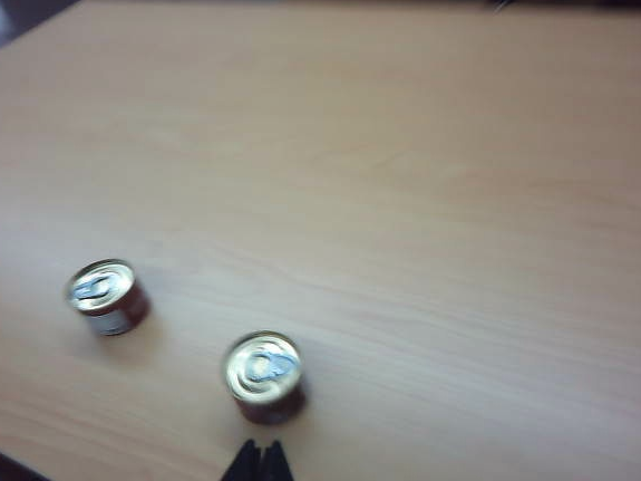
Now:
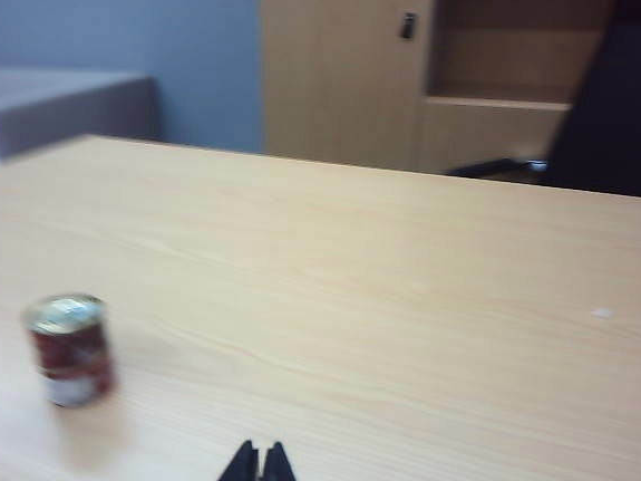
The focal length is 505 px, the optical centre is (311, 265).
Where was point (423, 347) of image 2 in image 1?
[455, 253]
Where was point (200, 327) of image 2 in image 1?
[225, 241]
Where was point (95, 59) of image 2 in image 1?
out of view
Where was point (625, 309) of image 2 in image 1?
out of view
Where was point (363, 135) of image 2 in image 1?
out of view
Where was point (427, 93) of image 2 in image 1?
out of view
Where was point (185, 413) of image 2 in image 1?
[213, 340]
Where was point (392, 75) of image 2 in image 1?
out of view
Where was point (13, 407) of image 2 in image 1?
[60, 338]
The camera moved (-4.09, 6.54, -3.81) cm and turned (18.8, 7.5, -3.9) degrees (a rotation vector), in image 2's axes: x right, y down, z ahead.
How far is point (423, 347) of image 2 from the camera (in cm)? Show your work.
In image 1: (455, 253)
Lens distortion: small
Corrected for the turn = (455, 253) rotated by (-18.8, -7.5, 3.9) degrees = (385, 430)
Disparity in y = 430 − 347 = 83 px
Pixels from centre = 430 − 265 = 165 px
Depth = (focal length × move down − pixels from centre × move ahead) / disparity = (505 × 6.54 − 165 × (-3.81)) / 83 = (3302.7 − (-628.65)) / 83 = 3931.35 / 83 = 47.4 cm
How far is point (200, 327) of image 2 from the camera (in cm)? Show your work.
In image 1: (225, 241)
Lens distortion: small
Corrected for the turn = (225, 241) rotated by (-18.8, -7.5, 3.9) degrees = (146, 404)
Disparity in y = 404 − 327 = 77 px
Pixels from centre = 404 − 265 = 139 px
Depth = (focal length × move down − pixels from centre × move ahead) / disparity = (505 × 6.54 − 139 × (-3.81)) / 77 = (3302.7 − (-529.59)) / 77 = 3832.29 / 77 = 49.8 cm
